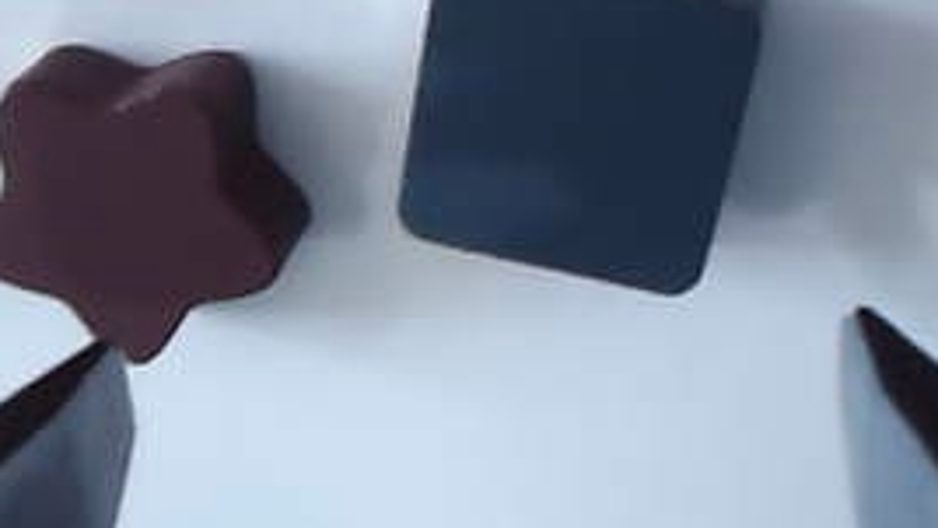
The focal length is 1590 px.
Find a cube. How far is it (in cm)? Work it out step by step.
Pixel: (589, 61)
Opposite edges: (423, 69), (737, 138)
Span in pixels = √((737 - 423)² + (138 - 69)²) = 321 px
Actual span ≈ 3.1 cm
Depth = focal length · actual span / span in pixels = 1590 · 3.1 / 321 = 15.4 cm
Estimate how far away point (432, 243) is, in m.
0.175
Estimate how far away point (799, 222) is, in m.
0.169
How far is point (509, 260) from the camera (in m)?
0.161
